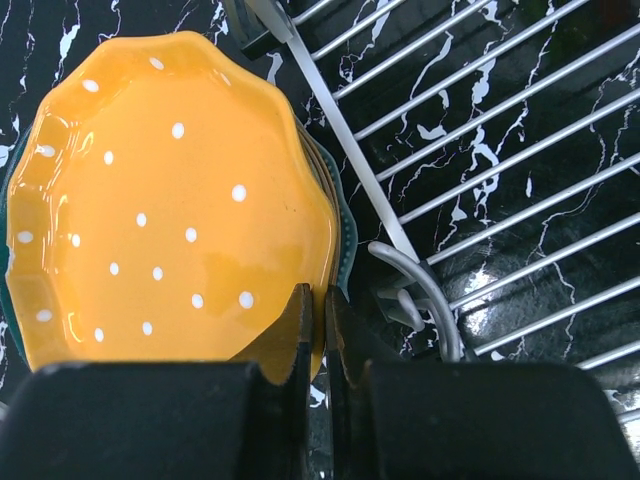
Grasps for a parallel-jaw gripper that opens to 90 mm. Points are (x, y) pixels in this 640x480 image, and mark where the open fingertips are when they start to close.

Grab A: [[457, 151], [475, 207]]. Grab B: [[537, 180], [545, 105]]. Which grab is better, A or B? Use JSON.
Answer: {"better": "B", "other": "slips"}

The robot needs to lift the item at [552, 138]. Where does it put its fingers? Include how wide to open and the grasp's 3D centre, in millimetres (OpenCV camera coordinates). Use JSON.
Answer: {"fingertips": [[514, 132], [539, 177]], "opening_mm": 27, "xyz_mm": [108, -48, 207]}

